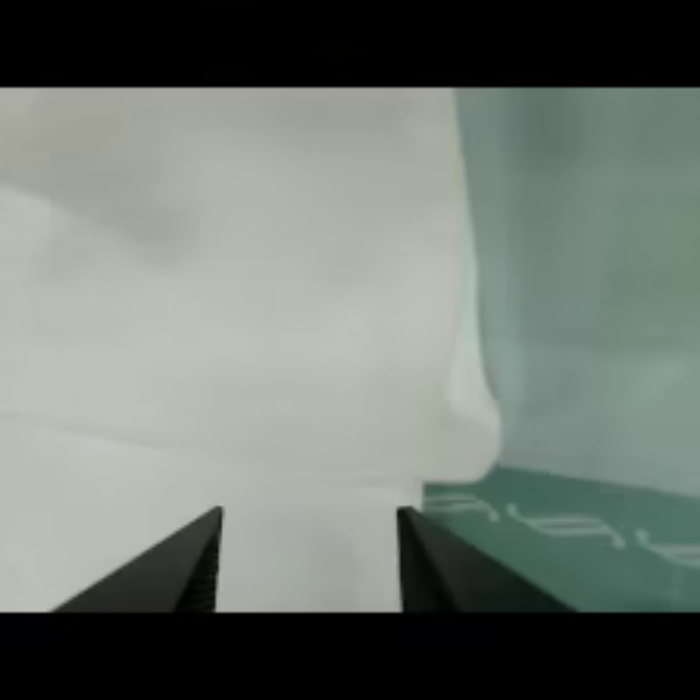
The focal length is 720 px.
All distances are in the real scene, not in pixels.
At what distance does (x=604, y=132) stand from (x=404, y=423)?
0.106 metres

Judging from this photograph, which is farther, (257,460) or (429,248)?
(257,460)

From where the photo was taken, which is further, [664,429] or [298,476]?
[298,476]

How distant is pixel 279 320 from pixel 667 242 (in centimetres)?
11.3

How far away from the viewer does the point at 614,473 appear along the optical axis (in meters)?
0.205

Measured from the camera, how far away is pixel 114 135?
217 millimetres

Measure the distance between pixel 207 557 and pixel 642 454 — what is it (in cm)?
12.1

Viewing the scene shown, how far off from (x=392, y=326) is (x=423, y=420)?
0.112 ft

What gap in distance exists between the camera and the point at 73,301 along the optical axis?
0.890 feet

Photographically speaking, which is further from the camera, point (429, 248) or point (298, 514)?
point (298, 514)

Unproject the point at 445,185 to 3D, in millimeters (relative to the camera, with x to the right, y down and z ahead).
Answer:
(35, -50, 178)

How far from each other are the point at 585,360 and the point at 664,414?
24mm

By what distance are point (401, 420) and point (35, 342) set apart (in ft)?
0.521

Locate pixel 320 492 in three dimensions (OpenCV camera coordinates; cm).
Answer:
(0.6, 3.9, 26.8)

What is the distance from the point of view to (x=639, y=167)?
0.510ft

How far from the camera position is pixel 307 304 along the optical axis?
0.220m

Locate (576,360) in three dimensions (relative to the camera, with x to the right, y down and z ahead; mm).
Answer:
(72, -7, 190)

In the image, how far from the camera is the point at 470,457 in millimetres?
225

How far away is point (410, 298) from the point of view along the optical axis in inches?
7.95

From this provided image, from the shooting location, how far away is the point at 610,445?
0.656 feet

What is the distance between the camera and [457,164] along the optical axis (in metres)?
0.173
